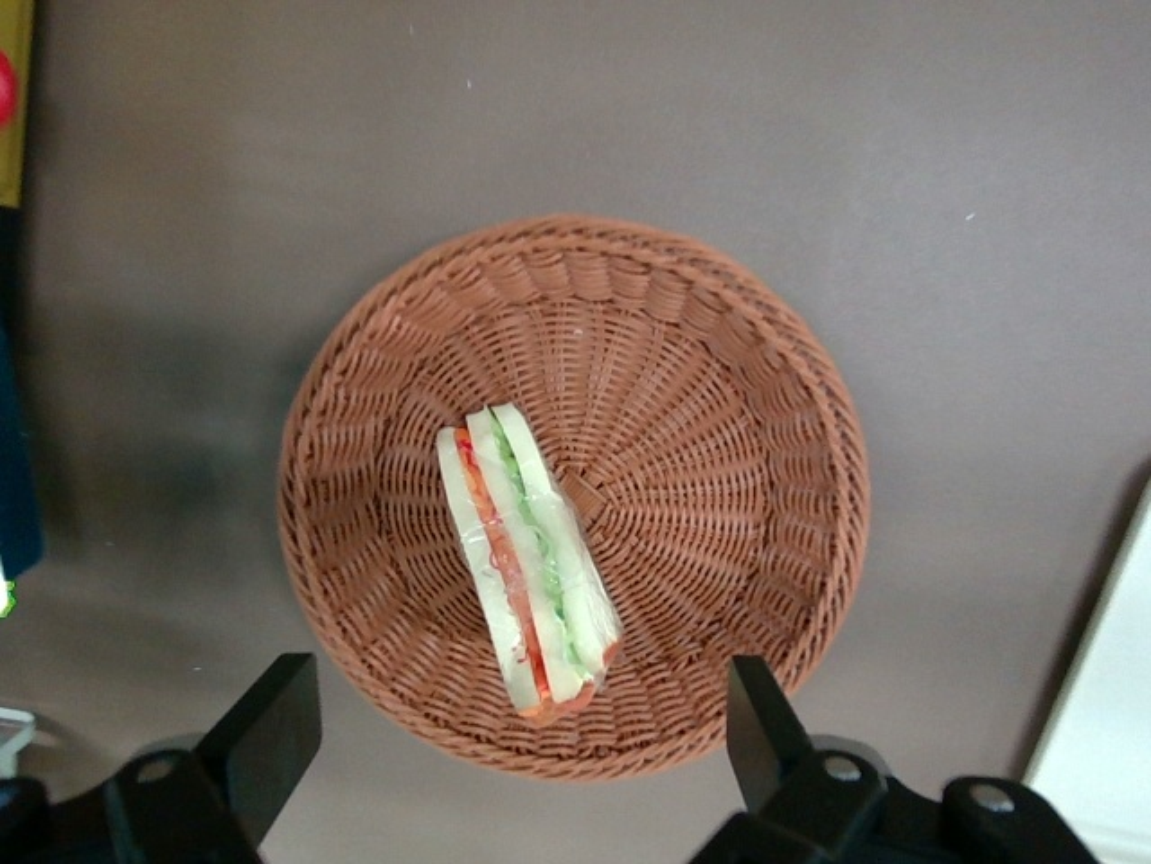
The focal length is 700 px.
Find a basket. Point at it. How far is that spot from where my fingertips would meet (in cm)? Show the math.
Where the fingertips would meet: at (528, 665), depth ≈ 16.3 cm
Basket: at (756, 360), depth ≈ 34.4 cm
Ahead = object depth − fingertip depth = 34.4 − 16.3 = 18.1 cm
Right of the fingertips ≈ 9.9 cm
Down from the fingertips ≈ -9.2 cm
Total distance = √(ahead² + right² + down²) = √(18.1² + 9.9² + (-9.2)²) = 22.6 cm
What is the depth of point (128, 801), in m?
0.097
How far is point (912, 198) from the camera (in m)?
0.357
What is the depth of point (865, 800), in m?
0.096
